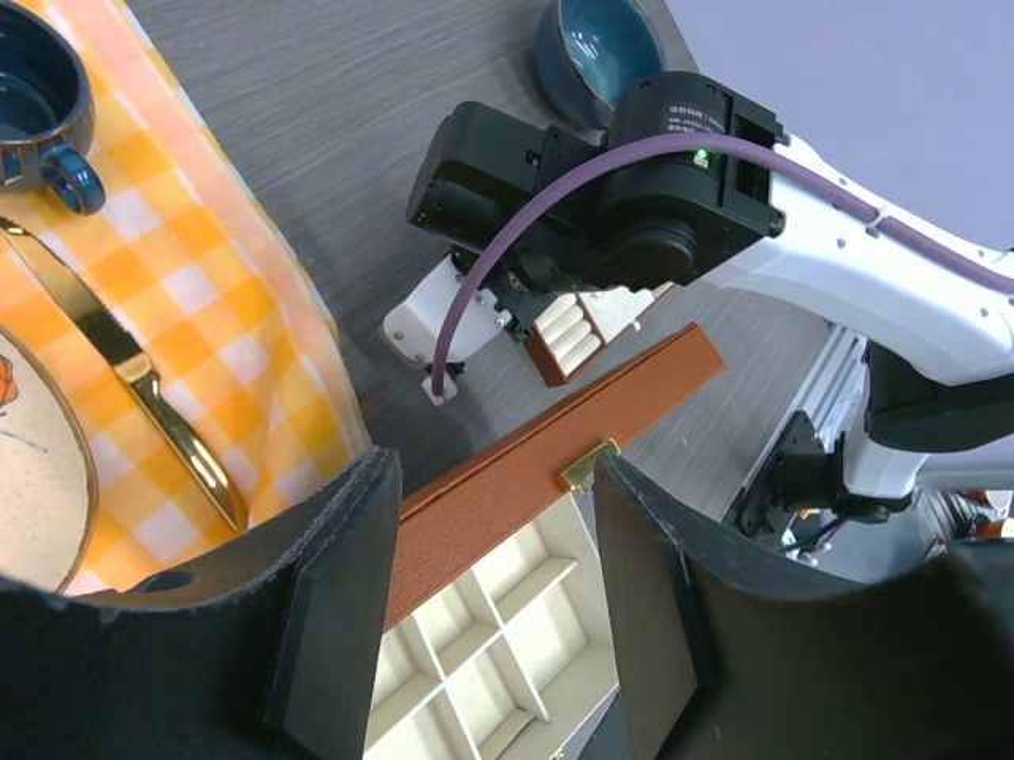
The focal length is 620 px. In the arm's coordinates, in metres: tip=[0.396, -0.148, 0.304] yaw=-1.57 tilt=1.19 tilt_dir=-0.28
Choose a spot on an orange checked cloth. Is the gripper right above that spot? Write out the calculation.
Orange checked cloth: at (181, 254)
Going straight down, the gripper lands at: (237, 498)
Offset right in the image ≈ -0.046 m
Offset up in the image ≈ 0.145 m
Image right, in the arm's axes = (cos(yaw), sin(yaw)) = (cos(-1.57), sin(-1.57)) = (0.001, -1.000)
Image up, in the arm's axes = (-sin(yaw), cos(yaw)) = (1.000, 0.001)
Move = offset right × image right + offset up × image up = -0.046 × (0.001, -1.000) + 0.145 × (1.000, 0.001) = (0.145, 0.046) m
Target = tip + move = (0.396, -0.148) + (0.145, 0.046) = (0.541, -0.102) m
Distance to move = √(0.145² + 0.046²) = 0.152 m
Lined up (within 0.02 m)? 0.152 ≥ 0.02, so no
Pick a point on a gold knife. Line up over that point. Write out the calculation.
Gold knife: at (106, 336)
Going straight down, the gripper lands at: (237, 498)
Offset right in the image ≈ -0.078 m
Offset up in the image ≈ 0.088 m
Image right, in the arm's axes = (cos(yaw), sin(yaw)) = (cos(-1.57), sin(-1.57)) = (0.001, -1.000)
Image up, in the arm's axes = (-sin(yaw), cos(yaw)) = (1.000, 0.001)
Move = offset right × image right + offset up × image up = -0.078 × (0.001, -1.000) + 0.088 × (1.000, 0.001) = (0.088, 0.078) m
Target = tip + move = (0.396, -0.148) + (0.088, 0.078) = (0.484, -0.070) m
Distance to move = √(0.088² + 0.078²) = 0.118 m
Lined up already (within 0.02 m)? 0.118 ≥ 0.02, so no
